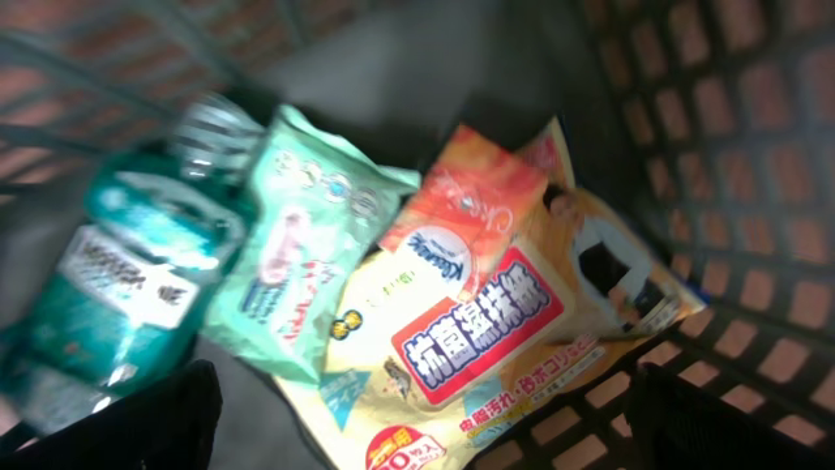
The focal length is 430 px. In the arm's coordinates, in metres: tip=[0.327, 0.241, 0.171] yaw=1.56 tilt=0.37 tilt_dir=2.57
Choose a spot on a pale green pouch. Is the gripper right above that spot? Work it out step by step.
Pale green pouch: pixel (326, 195)
Where the gripper would land: (366, 263)
Gap right in the picture ≈ -0.019 m
Gap up in the picture ≈ 0.037 m
Picture right, in the arm's axes = (cos(yaw), sin(yaw)) = (cos(1.56), sin(1.56)) = (0.011, 1.000)
Picture up, in the arm's axes = (-sin(yaw), cos(yaw)) = (-1.000, 0.011)
Move = gap right * picture right + gap up * picture up = -0.019 * (0.011, 1.000) + 0.037 * (-1.000, 0.011) = (-0.037, -0.019) m
New position = tip + move = (0.327, 0.241) + (-0.037, -0.019) = (0.290, 0.222) m
Length of the move = sqrt((-0.037)^2 + (-0.019)^2) = 0.042 m
Lined up (within 0.02 m)? 0.042 >= 0.02, so no
